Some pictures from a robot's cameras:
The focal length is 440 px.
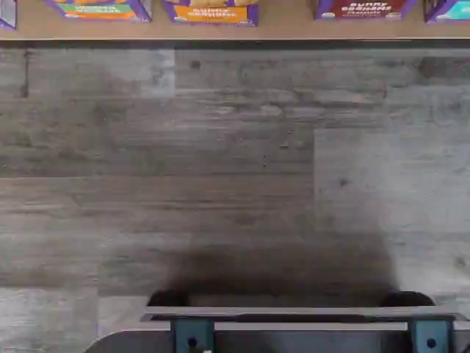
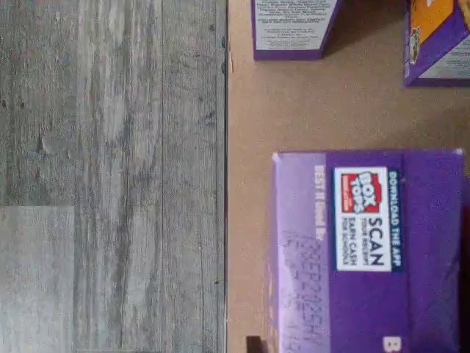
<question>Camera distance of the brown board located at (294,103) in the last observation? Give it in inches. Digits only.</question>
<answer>12.3</answer>
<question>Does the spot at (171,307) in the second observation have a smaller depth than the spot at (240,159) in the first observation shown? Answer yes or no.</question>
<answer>Yes.</answer>
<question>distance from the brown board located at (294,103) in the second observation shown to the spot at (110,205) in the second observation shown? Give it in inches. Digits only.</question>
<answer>7.2</answer>
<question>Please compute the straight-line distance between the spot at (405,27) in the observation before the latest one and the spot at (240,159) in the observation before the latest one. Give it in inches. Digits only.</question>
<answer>13.6</answer>
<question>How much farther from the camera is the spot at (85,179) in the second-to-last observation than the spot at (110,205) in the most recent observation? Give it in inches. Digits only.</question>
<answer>16.3</answer>
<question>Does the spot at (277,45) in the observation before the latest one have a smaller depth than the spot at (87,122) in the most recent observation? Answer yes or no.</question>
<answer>No.</answer>
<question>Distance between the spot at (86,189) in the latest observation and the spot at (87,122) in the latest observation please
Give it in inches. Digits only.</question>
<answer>2.3</answer>
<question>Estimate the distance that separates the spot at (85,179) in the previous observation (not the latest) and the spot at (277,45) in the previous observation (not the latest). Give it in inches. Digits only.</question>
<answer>16.4</answer>
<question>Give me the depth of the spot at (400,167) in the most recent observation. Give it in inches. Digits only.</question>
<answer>4.2</answer>
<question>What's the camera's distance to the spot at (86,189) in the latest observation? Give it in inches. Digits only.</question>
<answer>15.2</answer>
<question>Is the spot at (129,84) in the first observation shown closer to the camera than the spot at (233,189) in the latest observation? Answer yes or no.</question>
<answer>No.</answer>
